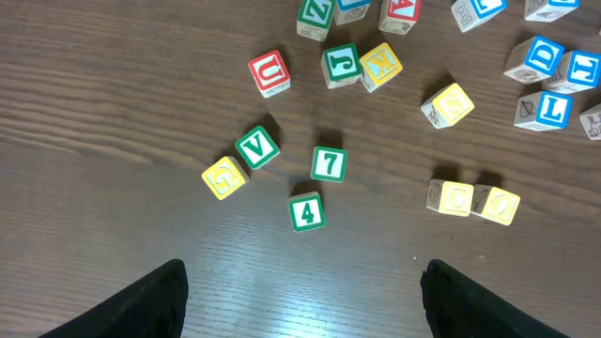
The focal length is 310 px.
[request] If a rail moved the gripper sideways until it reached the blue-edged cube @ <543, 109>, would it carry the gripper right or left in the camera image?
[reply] Right.
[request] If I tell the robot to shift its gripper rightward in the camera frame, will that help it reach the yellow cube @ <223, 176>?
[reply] No.
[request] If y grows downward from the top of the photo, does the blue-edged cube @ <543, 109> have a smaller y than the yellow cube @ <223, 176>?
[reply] Yes.
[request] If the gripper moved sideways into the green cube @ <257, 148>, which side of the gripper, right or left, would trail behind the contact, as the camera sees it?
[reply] Right.
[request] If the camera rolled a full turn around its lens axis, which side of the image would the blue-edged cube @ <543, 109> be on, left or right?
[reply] Right.
